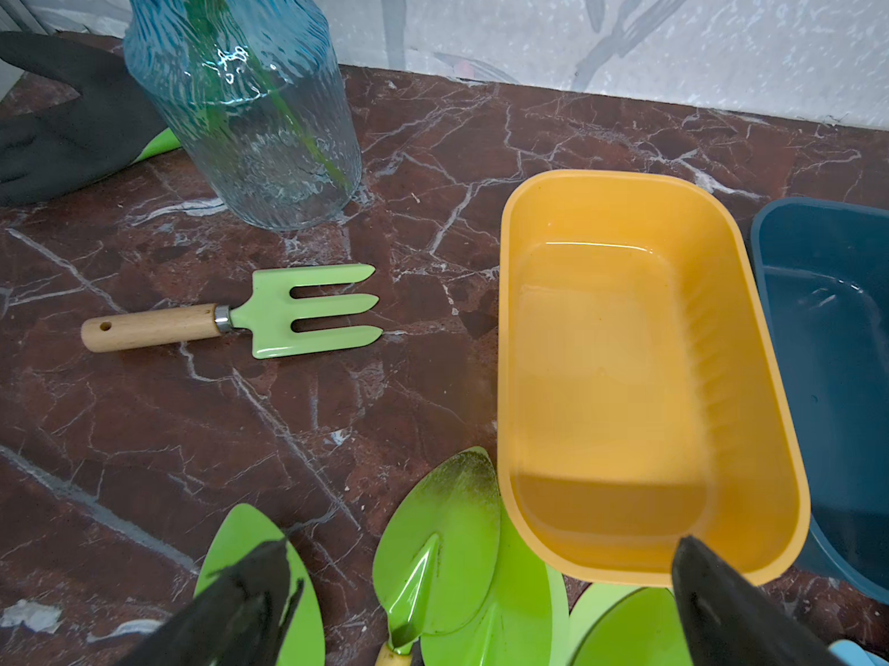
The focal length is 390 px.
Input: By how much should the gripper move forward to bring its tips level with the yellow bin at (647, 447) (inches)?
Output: 6
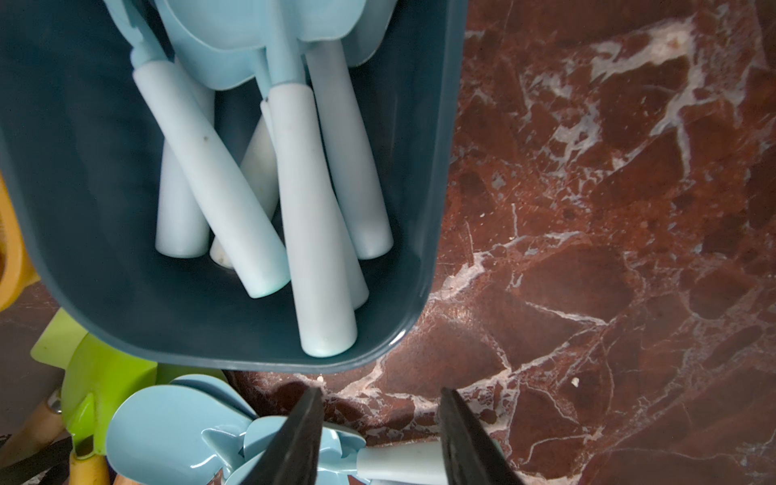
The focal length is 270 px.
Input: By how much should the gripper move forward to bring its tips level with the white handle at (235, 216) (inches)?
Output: 2
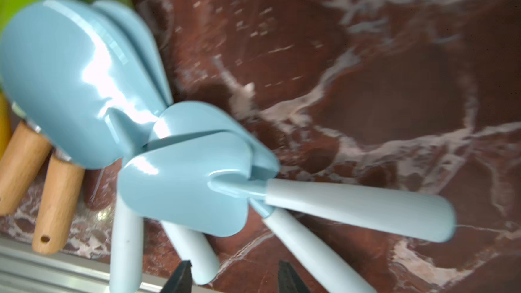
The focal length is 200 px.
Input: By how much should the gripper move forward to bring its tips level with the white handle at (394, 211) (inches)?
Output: 1
